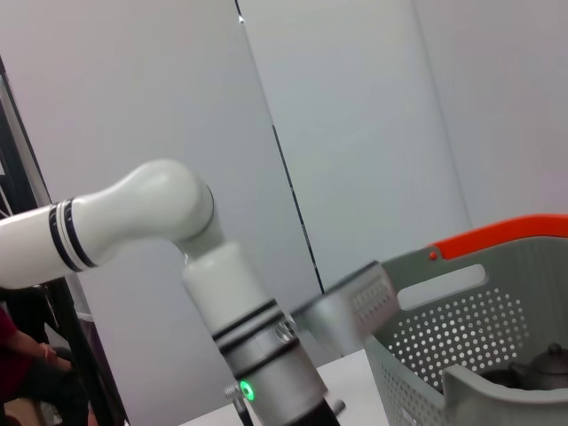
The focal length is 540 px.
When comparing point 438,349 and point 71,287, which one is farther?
point 71,287

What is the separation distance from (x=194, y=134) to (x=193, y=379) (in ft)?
1.397

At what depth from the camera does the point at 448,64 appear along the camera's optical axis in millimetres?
853

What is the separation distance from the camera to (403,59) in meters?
0.901

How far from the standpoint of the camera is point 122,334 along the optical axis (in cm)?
92.2

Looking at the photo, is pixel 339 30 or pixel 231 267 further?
pixel 339 30

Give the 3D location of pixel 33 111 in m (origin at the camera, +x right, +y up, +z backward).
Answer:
(-0.419, 0.172, -0.888)

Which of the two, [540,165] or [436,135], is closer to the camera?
[540,165]

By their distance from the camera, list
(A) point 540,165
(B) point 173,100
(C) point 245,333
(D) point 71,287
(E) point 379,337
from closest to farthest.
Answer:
(C) point 245,333 < (E) point 379,337 < (A) point 540,165 < (B) point 173,100 < (D) point 71,287

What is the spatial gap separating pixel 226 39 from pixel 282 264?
0.398 m

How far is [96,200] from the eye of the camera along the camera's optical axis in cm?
41.9

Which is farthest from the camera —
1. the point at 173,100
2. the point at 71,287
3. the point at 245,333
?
the point at 71,287

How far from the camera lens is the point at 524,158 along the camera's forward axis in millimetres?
790

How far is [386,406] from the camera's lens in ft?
1.846

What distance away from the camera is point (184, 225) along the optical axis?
418 millimetres

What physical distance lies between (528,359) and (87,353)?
103.2cm

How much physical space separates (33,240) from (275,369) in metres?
0.210

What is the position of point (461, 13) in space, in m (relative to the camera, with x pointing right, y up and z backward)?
(0.252, 0.298, -0.798)

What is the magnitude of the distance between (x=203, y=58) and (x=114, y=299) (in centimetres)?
43.4

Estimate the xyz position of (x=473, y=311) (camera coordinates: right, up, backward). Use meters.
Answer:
(0.217, -0.111, -0.638)

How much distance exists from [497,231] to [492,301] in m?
0.083

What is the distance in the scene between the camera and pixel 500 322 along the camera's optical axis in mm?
641

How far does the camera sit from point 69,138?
89.6 centimetres
